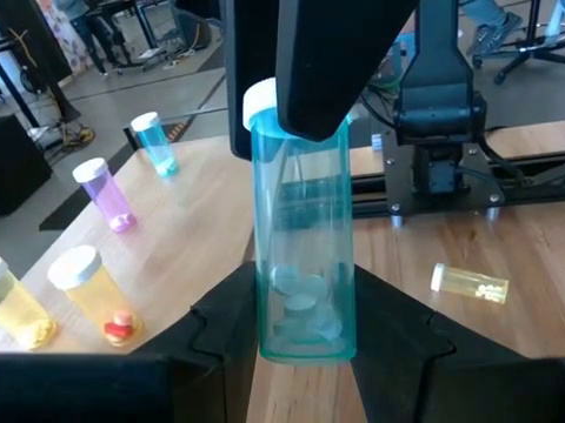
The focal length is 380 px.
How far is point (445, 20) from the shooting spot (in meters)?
0.379

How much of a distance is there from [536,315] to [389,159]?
0.273 m

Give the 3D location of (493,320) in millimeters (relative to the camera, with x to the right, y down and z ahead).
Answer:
(187, 96, 340)

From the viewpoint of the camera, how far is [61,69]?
439.8cm

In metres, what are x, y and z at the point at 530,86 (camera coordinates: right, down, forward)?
(1.577, -0.798, 2.459)

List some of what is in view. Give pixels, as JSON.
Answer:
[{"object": "clear teal medicine bottle", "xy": [303, 223]}]

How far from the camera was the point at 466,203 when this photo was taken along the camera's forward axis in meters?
0.442

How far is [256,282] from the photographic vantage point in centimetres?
9.2

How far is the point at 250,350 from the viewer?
8.2 centimetres

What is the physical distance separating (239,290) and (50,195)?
3342 mm

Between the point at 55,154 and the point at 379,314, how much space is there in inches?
160.03

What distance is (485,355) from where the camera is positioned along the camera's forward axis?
60 mm

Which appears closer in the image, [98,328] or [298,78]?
[298,78]

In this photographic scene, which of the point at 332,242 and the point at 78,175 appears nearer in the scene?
the point at 332,242

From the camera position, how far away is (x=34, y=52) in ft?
12.665

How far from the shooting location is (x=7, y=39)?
3594mm

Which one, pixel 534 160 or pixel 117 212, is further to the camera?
pixel 534 160

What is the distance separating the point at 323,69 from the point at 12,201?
11.363 ft
